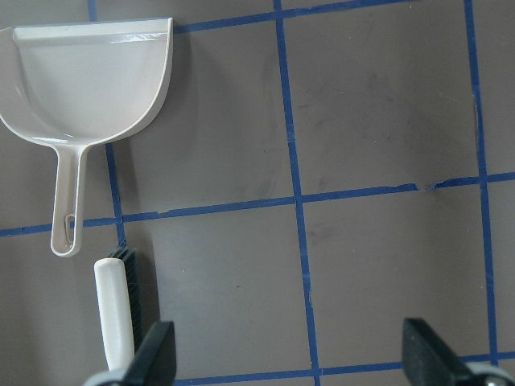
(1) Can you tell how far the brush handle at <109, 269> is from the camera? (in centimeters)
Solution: 45.6 cm
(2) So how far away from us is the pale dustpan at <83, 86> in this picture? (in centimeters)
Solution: 49.5 cm
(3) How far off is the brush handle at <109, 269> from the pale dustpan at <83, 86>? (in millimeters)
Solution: 245 mm
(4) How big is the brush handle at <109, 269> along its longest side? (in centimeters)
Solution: 14.0 cm
